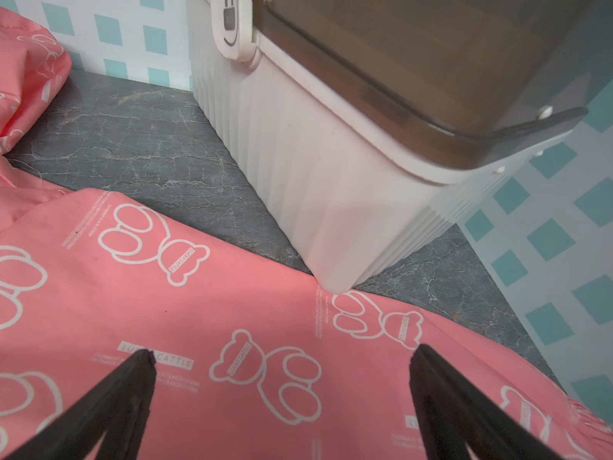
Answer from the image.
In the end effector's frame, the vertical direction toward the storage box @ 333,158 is up.
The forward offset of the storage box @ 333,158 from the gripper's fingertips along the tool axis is 0.093 m.
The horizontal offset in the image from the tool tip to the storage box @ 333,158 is 0.031 m right.
